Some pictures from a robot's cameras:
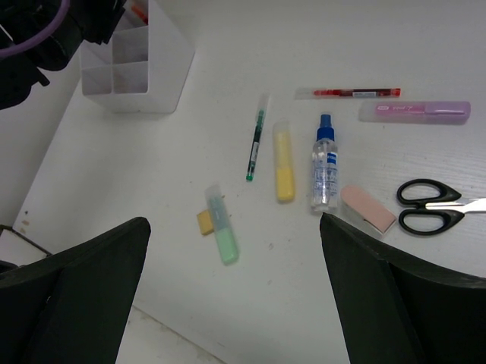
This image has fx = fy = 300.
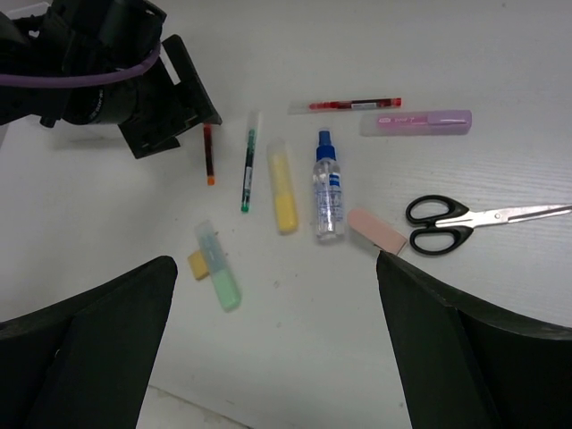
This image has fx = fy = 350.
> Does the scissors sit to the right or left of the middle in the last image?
right
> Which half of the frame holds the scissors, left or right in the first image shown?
right
